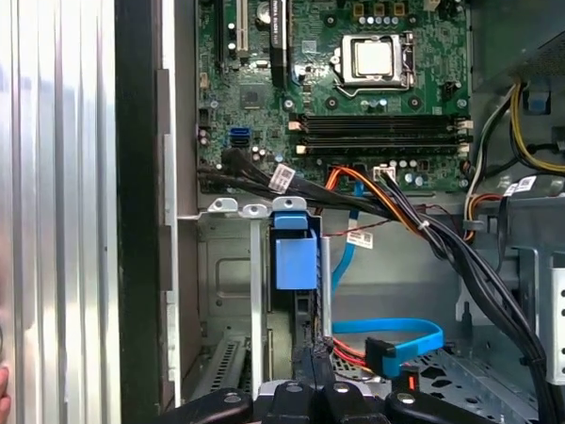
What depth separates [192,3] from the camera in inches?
13.27

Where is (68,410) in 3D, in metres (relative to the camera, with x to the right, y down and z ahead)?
(-0.204, 0.189, 0.351)

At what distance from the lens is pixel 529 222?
25.4 cm

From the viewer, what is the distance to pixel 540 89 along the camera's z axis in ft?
1.123

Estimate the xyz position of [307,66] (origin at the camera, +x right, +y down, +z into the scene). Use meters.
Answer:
(0.022, -0.131, 0.336)

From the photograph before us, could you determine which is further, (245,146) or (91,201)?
(91,201)

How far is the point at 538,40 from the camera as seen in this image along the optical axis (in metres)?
0.257

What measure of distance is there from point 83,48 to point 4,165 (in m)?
0.133

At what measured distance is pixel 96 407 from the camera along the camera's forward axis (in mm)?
348

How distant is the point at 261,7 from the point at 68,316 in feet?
1.101

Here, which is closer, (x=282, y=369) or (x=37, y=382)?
(x=282, y=369)

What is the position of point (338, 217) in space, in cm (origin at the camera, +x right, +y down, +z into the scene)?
(4.5, 0.4, 29.7)

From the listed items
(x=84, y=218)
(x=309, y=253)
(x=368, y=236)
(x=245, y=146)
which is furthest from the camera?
(x=84, y=218)

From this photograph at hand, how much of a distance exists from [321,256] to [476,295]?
0.362 feet

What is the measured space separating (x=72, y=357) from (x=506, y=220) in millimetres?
394

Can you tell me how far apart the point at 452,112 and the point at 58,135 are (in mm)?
365

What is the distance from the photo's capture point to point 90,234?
350mm

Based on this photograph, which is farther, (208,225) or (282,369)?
(208,225)

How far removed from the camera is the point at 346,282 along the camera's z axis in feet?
1.154

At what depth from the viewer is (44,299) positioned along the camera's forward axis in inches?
13.82

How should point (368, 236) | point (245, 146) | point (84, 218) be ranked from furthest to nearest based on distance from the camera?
point (84, 218) → point (245, 146) → point (368, 236)

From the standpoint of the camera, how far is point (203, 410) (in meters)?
0.098

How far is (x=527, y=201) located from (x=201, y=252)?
26.4 cm
